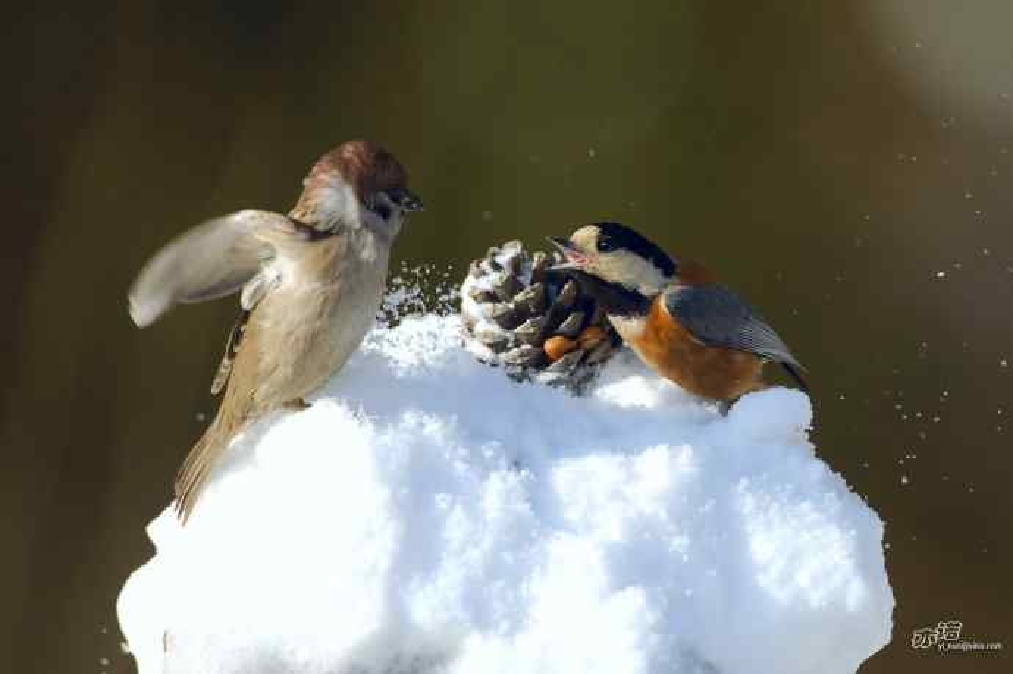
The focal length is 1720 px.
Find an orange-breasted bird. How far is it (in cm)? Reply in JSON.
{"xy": [676, 313], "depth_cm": 59.8}
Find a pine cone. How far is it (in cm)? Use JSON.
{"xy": [533, 319], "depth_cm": 53.4}
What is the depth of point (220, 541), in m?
0.46
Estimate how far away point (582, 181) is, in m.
0.78
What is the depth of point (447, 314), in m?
0.56
